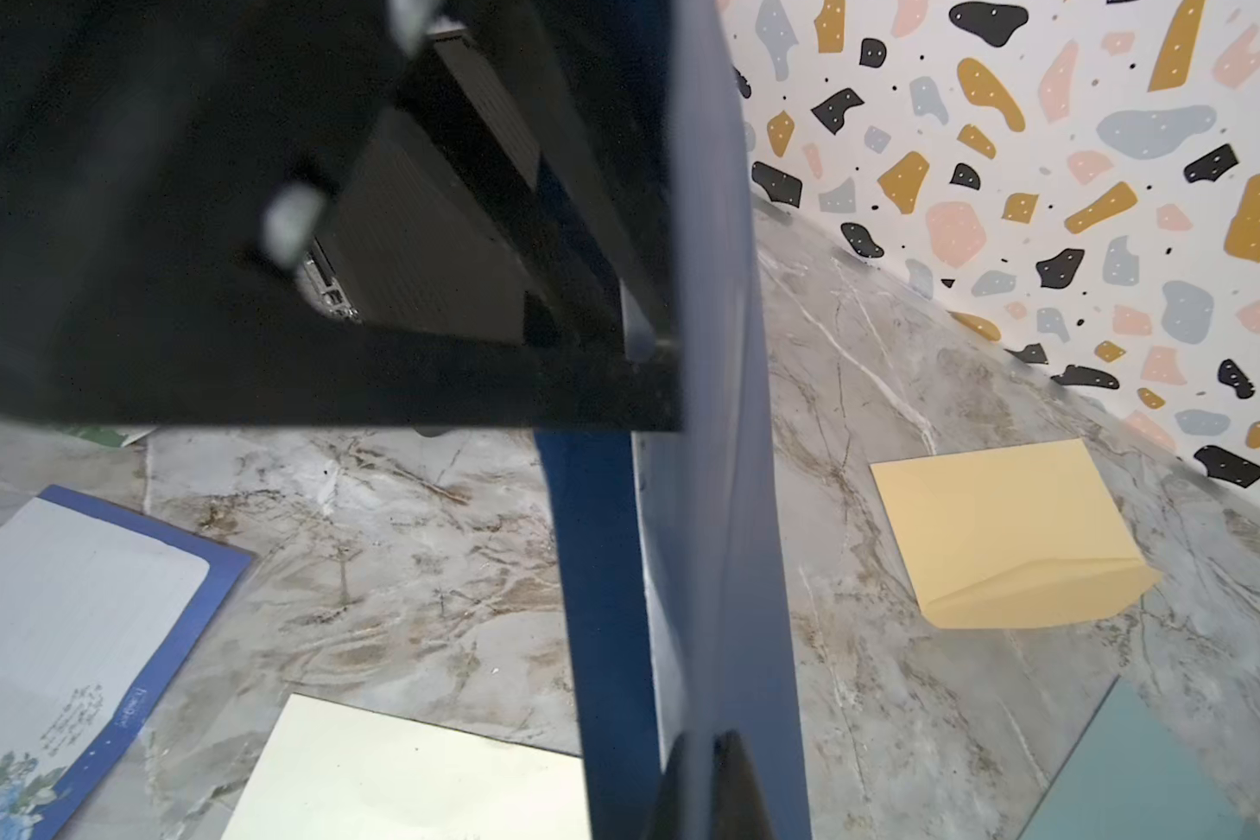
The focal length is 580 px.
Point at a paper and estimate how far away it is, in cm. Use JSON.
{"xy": [1016, 546], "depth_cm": 45.4}
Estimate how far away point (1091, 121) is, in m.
0.42
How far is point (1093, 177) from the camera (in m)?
0.44
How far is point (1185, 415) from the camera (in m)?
0.53
